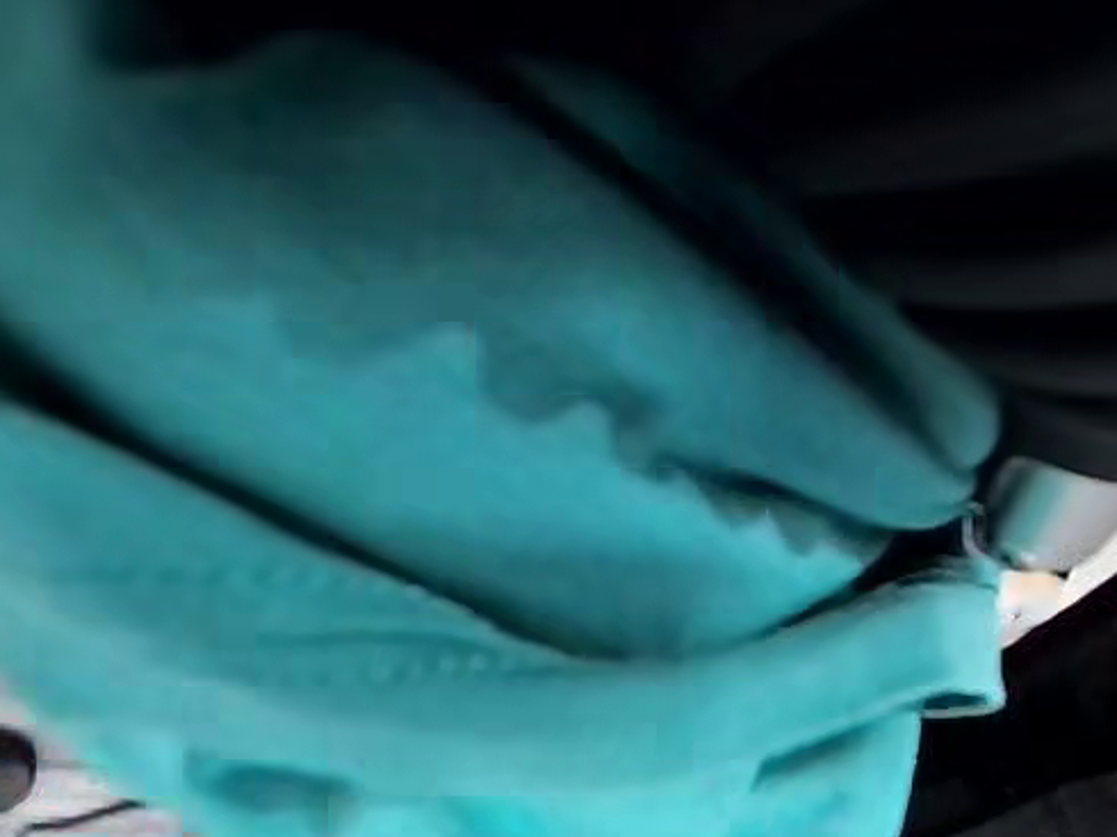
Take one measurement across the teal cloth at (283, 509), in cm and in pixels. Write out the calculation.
Real span: about 9.5 cm
Edges: (89, 760), (613, 87)
Apparent span = sqrt((613 - 89)^2 + (760 - 87)^2) = 853 px
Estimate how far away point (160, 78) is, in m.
0.059
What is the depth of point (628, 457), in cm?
7.2
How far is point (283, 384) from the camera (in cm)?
6.4
